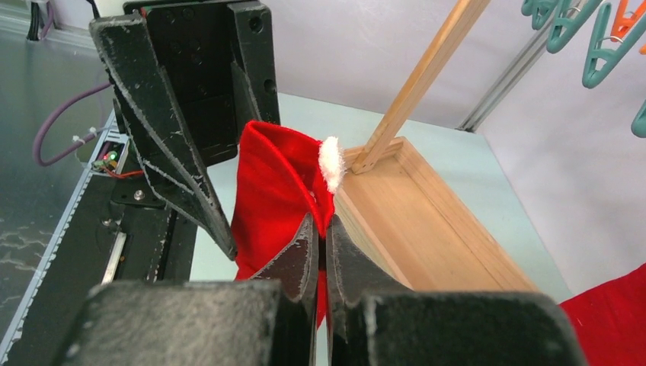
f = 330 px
- To slide the teal clothespin at <539, 15> horizontally in the image until it touches the pinched red sock at <286, 190>, which way does the teal clothespin at <539, 15> move, right or left? Answer in JSON.
- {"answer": "left"}
- Which way would a fan aimed from the pinched red sock at <286, 190> at the teal clothespin at <539, 15> push the air, right or left as seen by the camera? Answer in JSON.
- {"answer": "right"}
- Moving the teal clip at <566, 26> which way, left or right, would make it more off-centre in the picture? Answer in JSON.
- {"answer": "right"}
- Rebuilding this photo as paper cutout layers, should the pinched red sock at <286, 190> be placed in front of the teal clip at <566, 26>? Answer in JSON.
- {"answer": "yes"}
- To look directly at the teal clip at <566, 26>, should a person facing the camera head-on turn right or left? Answer in JSON.
- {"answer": "left"}
